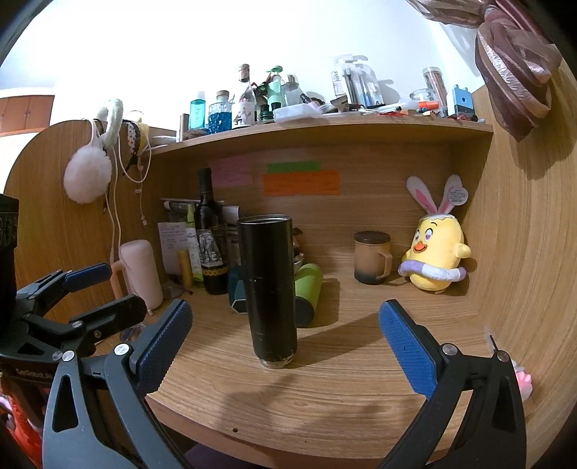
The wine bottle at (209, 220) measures 6.8 centimeters across.
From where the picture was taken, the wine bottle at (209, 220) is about 47.0 centimeters away.
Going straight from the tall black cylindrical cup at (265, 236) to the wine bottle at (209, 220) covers 28.3 centimeters.
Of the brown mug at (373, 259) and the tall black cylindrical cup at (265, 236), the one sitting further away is the brown mug.
